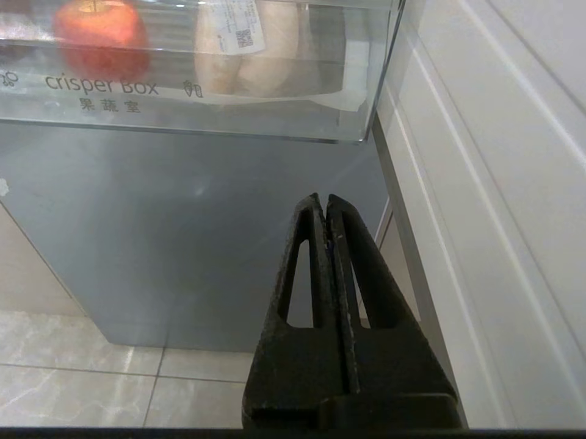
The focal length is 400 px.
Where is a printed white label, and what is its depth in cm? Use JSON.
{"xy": [247, 23], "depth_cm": 30.1}
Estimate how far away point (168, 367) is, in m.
1.039
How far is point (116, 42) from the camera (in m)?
0.314
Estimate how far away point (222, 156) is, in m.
0.557
